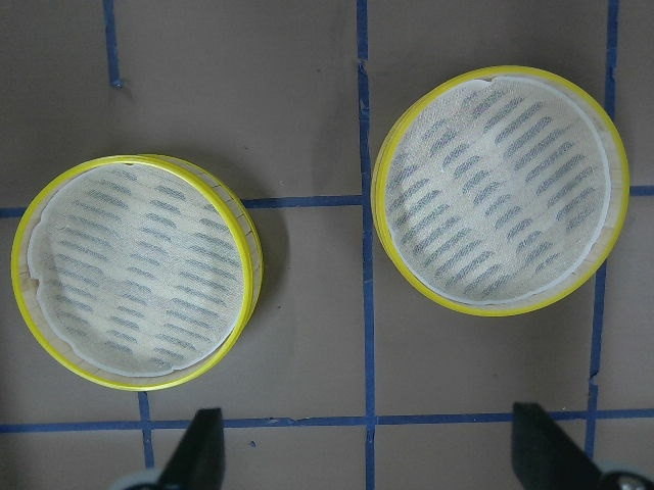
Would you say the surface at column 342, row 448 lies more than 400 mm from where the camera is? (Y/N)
Y.
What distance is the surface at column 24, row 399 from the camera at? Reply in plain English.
It's about 518 mm away.
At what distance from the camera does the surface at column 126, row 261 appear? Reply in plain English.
I'd estimate 465 mm.
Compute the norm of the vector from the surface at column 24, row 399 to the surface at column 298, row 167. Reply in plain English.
Roughly 394 mm.
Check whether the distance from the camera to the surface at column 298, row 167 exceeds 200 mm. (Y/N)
Y.
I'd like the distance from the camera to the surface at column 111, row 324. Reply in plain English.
About 473 mm from the camera.
